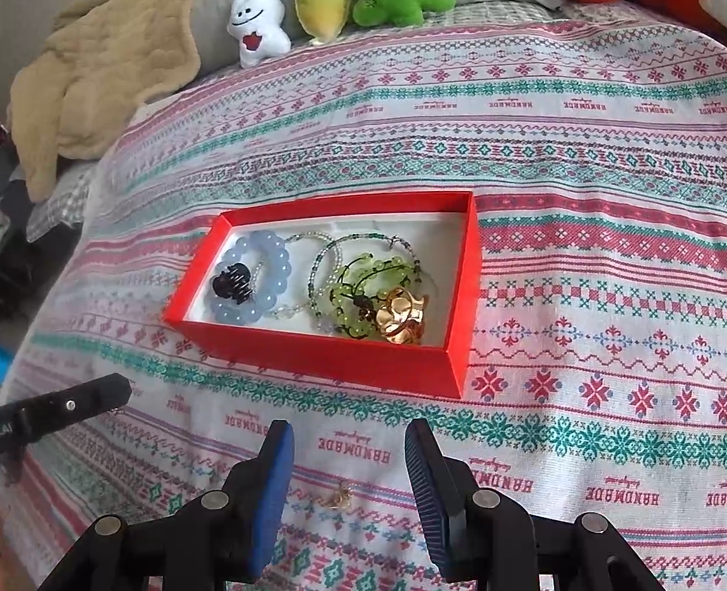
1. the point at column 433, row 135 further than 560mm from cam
No
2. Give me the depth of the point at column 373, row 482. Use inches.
6.5in
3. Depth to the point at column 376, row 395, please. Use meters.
0.189m
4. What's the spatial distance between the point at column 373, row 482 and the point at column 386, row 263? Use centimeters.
11.2cm
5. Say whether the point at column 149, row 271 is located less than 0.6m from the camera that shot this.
Yes
